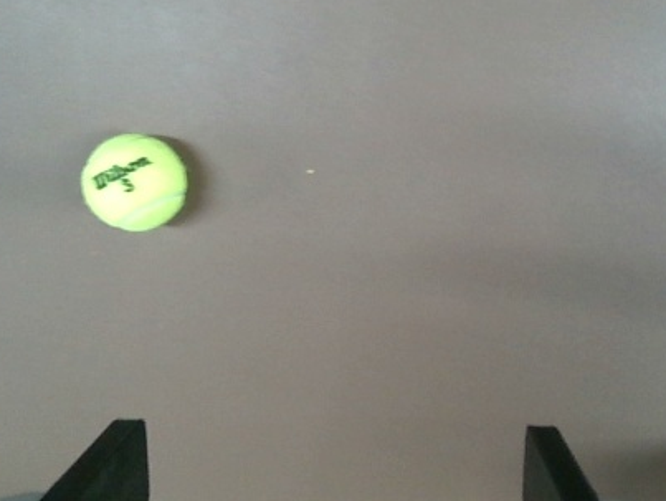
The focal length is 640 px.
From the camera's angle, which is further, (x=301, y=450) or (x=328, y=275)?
(x=301, y=450)

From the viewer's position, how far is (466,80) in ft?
1.506

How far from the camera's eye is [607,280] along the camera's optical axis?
1.606ft

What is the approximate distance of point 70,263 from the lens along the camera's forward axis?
0.519m

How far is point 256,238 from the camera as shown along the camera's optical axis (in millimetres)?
502

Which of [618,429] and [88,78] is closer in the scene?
[88,78]

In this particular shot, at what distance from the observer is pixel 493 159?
1.550ft

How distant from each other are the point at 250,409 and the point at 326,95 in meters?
0.263

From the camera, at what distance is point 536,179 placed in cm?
47.4

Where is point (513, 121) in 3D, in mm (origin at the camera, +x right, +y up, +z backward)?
(134, 96, -464)

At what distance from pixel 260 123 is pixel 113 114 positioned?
0.363 ft

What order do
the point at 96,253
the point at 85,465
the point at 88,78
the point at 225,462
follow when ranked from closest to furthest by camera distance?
the point at 85,465 < the point at 88,78 < the point at 96,253 < the point at 225,462

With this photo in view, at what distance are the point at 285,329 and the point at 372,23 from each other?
245 millimetres

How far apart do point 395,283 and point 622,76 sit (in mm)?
229

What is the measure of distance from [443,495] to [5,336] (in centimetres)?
38.5

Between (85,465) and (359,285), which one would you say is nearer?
(85,465)

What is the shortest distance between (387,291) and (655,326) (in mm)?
216

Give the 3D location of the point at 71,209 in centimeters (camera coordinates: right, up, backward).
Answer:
(-20.1, 3.3, -50.8)

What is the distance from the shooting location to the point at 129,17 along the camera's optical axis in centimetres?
46.7

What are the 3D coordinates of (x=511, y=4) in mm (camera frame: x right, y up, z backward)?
(128, 177, -443)

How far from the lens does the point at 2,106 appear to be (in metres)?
0.491

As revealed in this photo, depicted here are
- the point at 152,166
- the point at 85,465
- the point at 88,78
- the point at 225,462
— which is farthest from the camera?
the point at 225,462

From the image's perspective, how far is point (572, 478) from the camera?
0.402ft
